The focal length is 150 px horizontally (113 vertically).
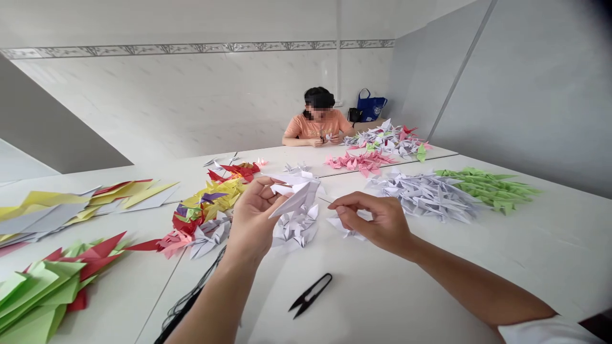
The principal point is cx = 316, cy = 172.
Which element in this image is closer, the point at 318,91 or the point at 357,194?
the point at 357,194

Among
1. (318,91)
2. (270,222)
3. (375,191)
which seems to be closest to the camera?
(270,222)

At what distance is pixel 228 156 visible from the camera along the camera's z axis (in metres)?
1.031

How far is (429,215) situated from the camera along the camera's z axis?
17.32 inches

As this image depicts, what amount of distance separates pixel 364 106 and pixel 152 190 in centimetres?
230.5

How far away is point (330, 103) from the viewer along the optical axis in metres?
0.979

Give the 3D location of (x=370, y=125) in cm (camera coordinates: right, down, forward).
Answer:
(75.3, -86.3, 210.2)

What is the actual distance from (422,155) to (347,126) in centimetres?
67.4

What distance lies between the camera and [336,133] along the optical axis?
4.203 feet

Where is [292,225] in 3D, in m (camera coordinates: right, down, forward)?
(-0.066, 0.203, 0.434)

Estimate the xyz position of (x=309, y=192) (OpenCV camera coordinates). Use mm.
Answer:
(-8, 32, 183)

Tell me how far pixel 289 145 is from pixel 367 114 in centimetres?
142.4

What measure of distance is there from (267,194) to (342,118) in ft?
4.012

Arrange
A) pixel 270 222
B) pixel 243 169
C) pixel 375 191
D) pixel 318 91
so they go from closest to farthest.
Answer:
pixel 270 222, pixel 375 191, pixel 243 169, pixel 318 91

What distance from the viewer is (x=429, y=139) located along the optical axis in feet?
5.284

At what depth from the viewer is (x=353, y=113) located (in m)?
2.063

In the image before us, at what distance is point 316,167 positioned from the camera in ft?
2.454

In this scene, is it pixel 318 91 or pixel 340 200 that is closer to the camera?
pixel 340 200

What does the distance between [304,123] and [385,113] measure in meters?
1.663

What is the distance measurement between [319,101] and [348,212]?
1.034m

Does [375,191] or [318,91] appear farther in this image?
[318,91]

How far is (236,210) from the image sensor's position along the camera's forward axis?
18.5 cm

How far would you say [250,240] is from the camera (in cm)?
16.2
